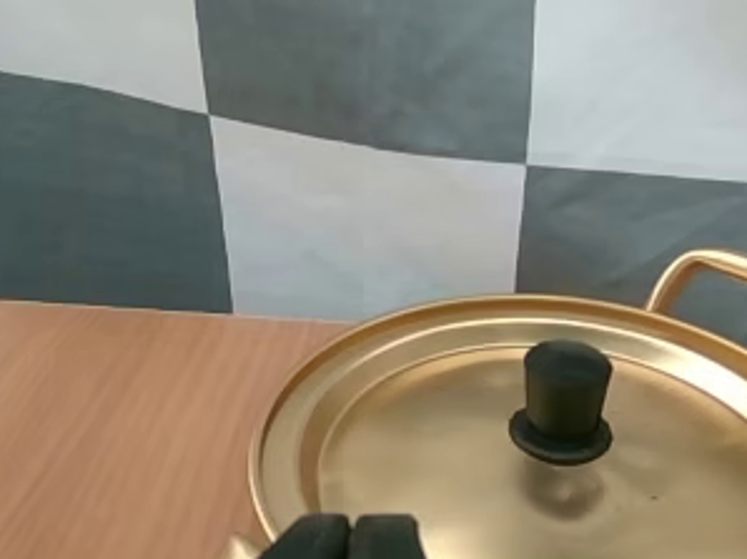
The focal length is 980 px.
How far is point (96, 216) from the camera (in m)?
0.522
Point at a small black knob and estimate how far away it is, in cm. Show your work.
Pixel: (562, 429)
Edges: (560, 342), (560, 464)
Size in pixels = 464 - 342 = 122 px
Physical size ≈ 3.3 cm
Distance from the camera = focal length · physical size / size in pixels = 980 · 3.3 / 122 = 26.5 cm
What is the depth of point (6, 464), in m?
0.358
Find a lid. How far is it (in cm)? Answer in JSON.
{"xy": [647, 512], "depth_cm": 24.7}
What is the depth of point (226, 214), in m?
0.497
